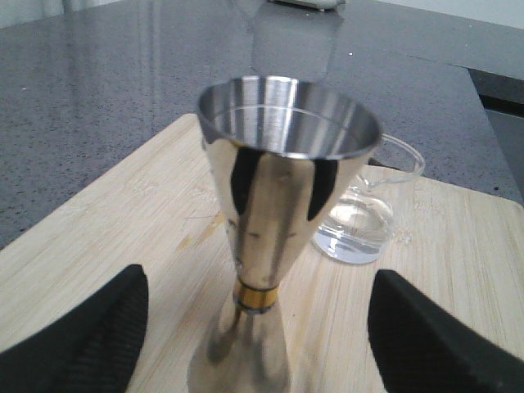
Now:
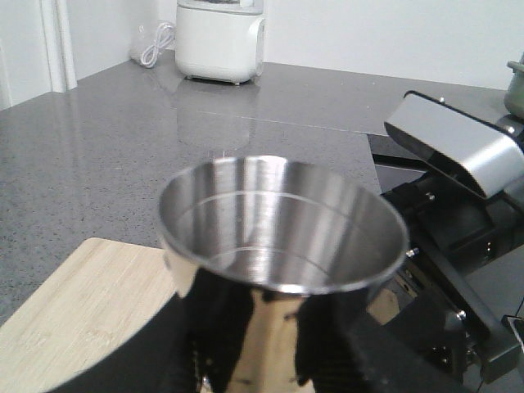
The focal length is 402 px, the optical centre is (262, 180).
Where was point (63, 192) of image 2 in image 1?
[154, 79]
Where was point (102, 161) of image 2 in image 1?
[190, 59]
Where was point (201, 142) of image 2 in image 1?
[287, 55]
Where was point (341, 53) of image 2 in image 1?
out of view
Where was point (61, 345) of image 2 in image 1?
[169, 194]
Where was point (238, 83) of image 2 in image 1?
[323, 10]
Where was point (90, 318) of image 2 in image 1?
[195, 177]
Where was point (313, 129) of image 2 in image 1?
[406, 58]
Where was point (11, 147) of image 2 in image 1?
[101, 37]
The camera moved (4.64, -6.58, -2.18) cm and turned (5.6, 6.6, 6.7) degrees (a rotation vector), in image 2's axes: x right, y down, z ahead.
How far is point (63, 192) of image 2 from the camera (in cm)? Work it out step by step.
In image 1: (154, 79)
Lens distortion: small
Corrected for the turn = (154, 79) rotated by (-5.6, -6.6, -6.7) degrees = (96, 133)
Shift in y = 133 − 192 = -59 px
Pixels from centre = 133 − 180 = -47 px
Depth = (focal length × move down − pixels from centre × move ahead) / shift = (402 × (-6.58) − (-47) × (-2.18)) / (-59) = (-2645.16 − 102.46) / (-59) = -2747.62 / (-59) = 46.6 cm
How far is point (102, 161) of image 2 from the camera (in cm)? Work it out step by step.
In image 1: (190, 59)
Lens distortion: small
Corrected for the turn = (190, 59) rotated by (-5.6, -6.6, -6.7) degrees = (132, 110)
Shift in y = 110 − 161 = -51 px
Pixels from centre = 110 − 180 = -70 px
Depth = (focal length × move down − pixels from centre × move ahead) / shift = (402 × (-6.58) − (-70) × (-2.18)) / (-51) = (-2645.16 − 152.6) / (-51) = -2797.76 / (-51) = 54.9 cm
